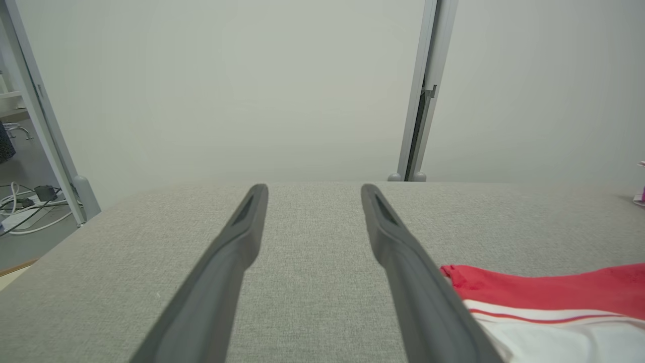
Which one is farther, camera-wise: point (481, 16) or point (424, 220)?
That would be point (481, 16).
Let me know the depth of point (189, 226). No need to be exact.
About 0.33 m from the camera.
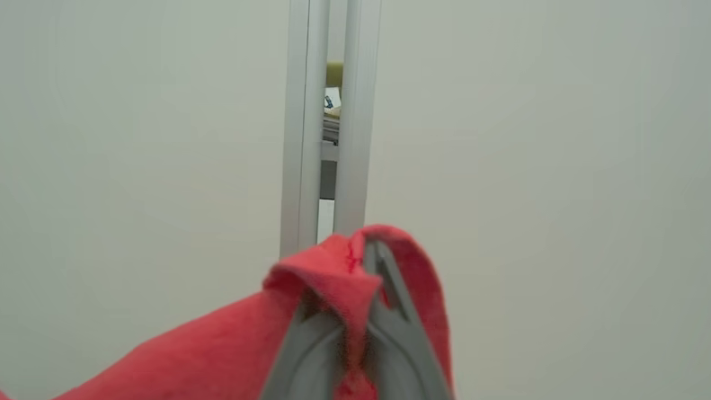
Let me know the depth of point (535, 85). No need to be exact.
About 0.42 m from the camera.
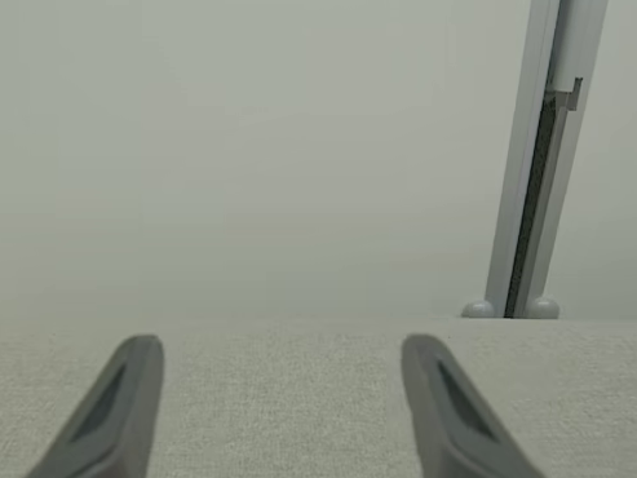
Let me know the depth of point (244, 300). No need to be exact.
About 0.77 m from the camera.
